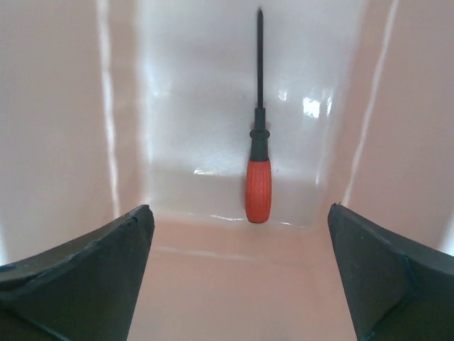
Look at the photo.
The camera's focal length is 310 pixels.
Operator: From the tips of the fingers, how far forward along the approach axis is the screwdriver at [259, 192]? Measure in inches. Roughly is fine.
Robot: 3in
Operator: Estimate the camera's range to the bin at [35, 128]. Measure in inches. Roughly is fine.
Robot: 6in
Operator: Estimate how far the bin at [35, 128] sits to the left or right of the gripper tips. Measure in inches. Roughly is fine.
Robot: left by 4in
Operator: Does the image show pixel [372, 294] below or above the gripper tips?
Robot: below
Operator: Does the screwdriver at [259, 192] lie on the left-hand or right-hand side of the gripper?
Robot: right
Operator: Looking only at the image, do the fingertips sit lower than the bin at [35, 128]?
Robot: yes
